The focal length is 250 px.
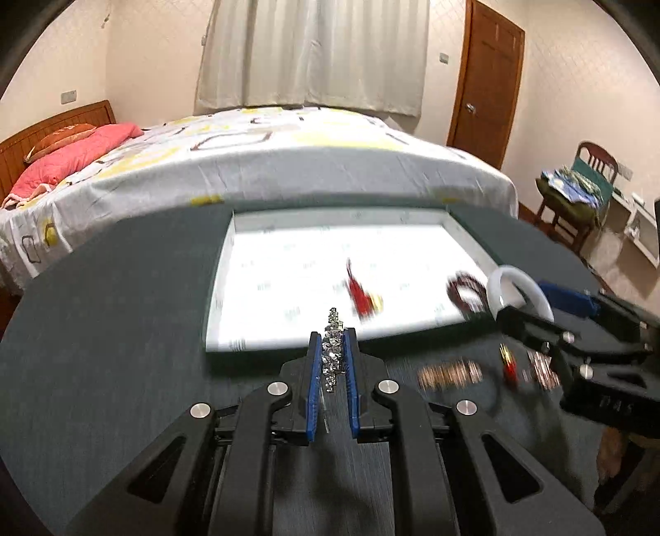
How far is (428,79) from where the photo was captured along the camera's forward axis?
145.1cm

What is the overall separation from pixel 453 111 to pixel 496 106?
1.704 feet

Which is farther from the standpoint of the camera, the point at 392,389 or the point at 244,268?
the point at 244,268

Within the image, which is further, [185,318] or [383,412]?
[185,318]

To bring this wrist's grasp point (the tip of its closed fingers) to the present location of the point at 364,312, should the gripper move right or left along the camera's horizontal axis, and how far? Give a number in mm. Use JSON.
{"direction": "right", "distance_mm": 29}

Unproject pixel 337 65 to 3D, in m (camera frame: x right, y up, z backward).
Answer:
(0.028, 1.434, -1.279)

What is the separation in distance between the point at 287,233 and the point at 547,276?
0.437 m

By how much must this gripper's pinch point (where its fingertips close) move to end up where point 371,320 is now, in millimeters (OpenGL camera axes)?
(36, -6, -101)

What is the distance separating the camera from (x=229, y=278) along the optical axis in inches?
10.15

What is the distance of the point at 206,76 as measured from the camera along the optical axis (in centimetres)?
116.0

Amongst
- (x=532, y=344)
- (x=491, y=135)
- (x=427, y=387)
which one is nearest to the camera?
(x=532, y=344)

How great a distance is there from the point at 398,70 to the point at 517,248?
174.8 centimetres

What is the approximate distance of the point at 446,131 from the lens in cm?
179.6

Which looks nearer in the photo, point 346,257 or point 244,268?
point 244,268

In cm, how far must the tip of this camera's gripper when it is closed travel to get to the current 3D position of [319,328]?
9.0

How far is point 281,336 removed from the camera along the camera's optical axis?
0.210 metres

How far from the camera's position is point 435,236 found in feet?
1.177

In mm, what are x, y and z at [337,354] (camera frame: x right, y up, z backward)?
(2, -40, -123)

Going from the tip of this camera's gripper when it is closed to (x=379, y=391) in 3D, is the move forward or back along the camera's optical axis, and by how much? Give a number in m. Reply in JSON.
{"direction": "back", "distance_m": 0.058}

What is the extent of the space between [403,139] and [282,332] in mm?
720

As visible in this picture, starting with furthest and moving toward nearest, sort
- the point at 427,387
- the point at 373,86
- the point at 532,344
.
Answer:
the point at 373,86
the point at 427,387
the point at 532,344

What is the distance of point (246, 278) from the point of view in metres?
0.260

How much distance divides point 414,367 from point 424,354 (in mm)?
17

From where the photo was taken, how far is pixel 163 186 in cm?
42.4

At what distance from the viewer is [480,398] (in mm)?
171

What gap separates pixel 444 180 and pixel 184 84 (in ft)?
6.158

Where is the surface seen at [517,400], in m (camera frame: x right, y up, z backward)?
(0.170, -0.114, -0.165)
